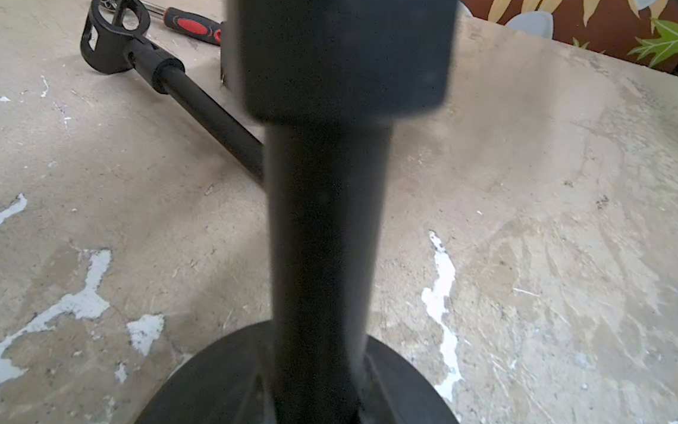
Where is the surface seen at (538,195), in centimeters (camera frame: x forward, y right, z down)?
(26.3, 12.6, -1.2)

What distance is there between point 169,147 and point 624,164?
0.33m

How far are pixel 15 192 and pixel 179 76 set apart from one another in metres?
0.10

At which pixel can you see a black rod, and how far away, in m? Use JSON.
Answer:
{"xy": [184, 91], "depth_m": 0.236}

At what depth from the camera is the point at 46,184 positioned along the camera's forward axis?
200 mm

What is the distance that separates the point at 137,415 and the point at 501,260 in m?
0.17

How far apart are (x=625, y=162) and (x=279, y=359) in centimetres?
33.7

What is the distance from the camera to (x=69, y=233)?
18.2 centimetres

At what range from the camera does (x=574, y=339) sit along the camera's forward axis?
0.631 ft

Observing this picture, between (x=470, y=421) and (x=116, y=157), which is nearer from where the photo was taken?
(x=470, y=421)

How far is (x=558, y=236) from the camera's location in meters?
0.24

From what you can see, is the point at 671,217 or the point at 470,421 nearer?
the point at 470,421

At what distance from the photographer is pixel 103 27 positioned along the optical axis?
0.24 metres

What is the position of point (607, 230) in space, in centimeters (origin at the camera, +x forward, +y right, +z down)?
(25.0, 15.9, 0.8)

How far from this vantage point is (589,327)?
0.20 m

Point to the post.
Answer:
[326, 234]

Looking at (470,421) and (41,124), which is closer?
(470,421)

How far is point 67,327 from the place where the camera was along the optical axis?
15.4cm

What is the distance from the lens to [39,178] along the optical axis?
0.20 metres
